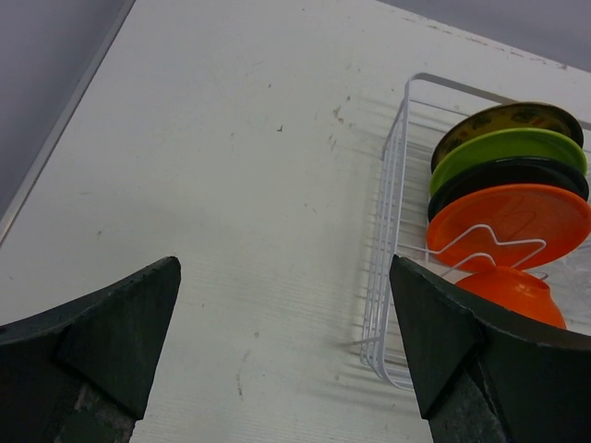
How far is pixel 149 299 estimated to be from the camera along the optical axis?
0.126 metres

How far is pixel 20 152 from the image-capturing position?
1.297 ft

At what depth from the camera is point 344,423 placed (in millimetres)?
354

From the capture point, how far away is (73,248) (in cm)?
36.4

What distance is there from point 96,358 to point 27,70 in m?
0.433

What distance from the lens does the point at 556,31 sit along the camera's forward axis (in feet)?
1.890

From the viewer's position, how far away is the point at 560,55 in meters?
0.598

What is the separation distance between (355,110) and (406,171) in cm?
10.8

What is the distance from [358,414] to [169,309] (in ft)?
0.945

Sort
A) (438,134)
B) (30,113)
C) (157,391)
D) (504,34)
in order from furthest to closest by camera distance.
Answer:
(504,34), (438,134), (30,113), (157,391)

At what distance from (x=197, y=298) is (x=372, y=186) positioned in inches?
9.63

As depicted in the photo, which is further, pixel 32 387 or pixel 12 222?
pixel 12 222

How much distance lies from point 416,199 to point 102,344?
414 mm

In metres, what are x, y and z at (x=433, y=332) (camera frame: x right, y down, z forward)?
(0.039, 0.032, 0.107)

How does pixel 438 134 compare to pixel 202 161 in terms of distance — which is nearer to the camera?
pixel 202 161

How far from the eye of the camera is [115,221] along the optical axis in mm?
380

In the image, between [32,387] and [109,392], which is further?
[109,392]

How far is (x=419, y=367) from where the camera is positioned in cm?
11.7

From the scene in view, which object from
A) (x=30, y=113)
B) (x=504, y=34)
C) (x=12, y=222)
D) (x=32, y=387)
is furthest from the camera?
(x=504, y=34)

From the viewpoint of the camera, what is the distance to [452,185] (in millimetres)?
358

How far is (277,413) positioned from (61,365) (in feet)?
1.011

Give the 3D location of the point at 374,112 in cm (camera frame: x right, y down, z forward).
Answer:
(9.9, -15.3, 48.8)

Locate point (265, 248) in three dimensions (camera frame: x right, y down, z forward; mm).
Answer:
(-40, 27, 399)
